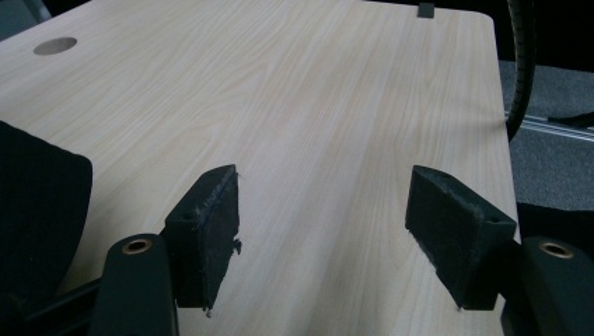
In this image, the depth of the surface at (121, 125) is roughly 27.3 cm.
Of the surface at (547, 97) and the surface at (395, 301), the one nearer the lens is the surface at (395, 301).
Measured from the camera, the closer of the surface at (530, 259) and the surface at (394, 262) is the surface at (530, 259).
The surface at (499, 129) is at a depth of 25.3 cm.
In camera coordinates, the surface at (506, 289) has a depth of 7.1 cm.
